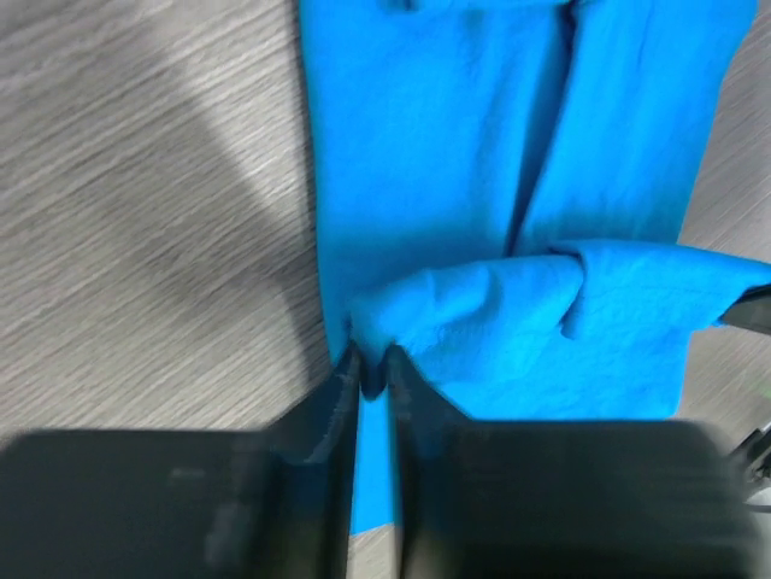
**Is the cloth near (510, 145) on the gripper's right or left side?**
right

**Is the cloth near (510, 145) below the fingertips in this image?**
no

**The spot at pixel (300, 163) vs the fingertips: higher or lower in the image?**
higher

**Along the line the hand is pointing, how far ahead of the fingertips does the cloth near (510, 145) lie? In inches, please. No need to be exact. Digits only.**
3

